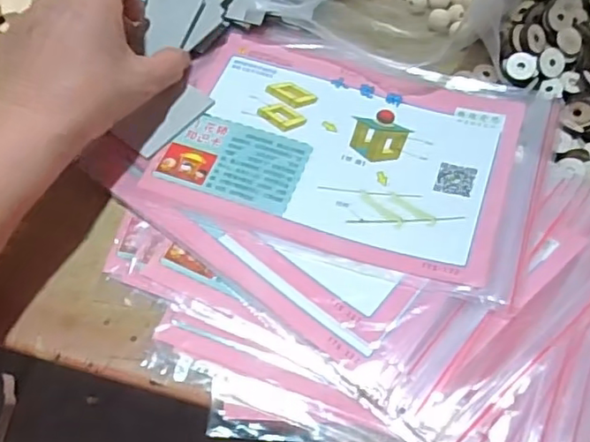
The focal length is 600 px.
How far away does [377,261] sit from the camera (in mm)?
343

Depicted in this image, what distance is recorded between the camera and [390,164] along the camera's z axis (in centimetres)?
37.6

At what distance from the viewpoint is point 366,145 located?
384 mm

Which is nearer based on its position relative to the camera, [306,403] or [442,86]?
[306,403]

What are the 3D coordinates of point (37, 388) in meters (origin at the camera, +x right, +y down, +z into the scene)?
(-0.442, 0.289, 1.058)

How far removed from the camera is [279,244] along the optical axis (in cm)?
35.2

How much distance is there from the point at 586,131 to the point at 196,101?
0.262 meters

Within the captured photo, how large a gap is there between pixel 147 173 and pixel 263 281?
0.103 meters

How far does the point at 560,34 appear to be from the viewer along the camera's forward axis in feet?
1.312

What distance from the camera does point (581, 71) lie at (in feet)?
1.311

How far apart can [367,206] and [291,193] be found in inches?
1.88

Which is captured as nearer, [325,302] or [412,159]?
[325,302]

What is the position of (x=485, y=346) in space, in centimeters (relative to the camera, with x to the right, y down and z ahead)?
(10.1, 6.6, 31.2)

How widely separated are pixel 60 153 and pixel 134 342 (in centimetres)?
11.0

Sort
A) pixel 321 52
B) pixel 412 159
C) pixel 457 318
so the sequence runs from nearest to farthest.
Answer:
pixel 457 318 < pixel 412 159 < pixel 321 52

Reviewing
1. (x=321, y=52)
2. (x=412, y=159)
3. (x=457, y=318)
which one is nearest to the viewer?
(x=457, y=318)

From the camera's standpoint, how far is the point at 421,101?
399 mm

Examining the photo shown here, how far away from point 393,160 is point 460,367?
0.136 m

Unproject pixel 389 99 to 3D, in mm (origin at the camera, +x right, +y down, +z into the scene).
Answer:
(64, -83, 401)

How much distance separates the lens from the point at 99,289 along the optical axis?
34.9 cm

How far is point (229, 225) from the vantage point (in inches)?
14.10

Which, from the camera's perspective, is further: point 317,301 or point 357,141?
point 357,141

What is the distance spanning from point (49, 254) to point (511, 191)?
275 mm
